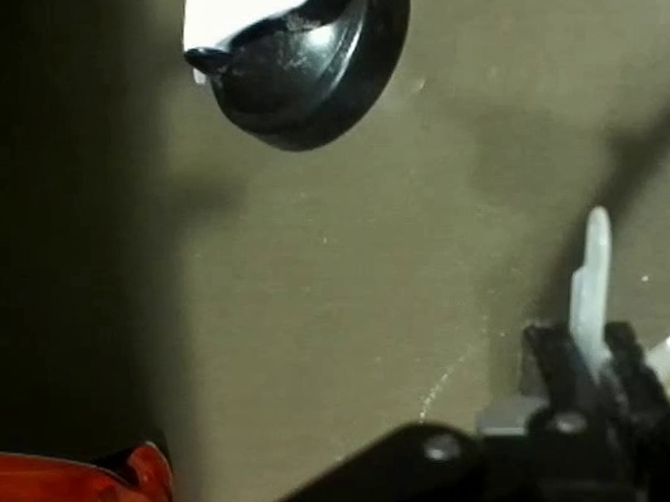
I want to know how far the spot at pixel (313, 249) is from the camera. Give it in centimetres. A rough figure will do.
37 cm
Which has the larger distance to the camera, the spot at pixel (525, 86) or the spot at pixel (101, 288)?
the spot at pixel (101, 288)
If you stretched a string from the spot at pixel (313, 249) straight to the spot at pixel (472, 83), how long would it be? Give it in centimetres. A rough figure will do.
9 cm
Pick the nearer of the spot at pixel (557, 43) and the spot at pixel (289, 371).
the spot at pixel (557, 43)
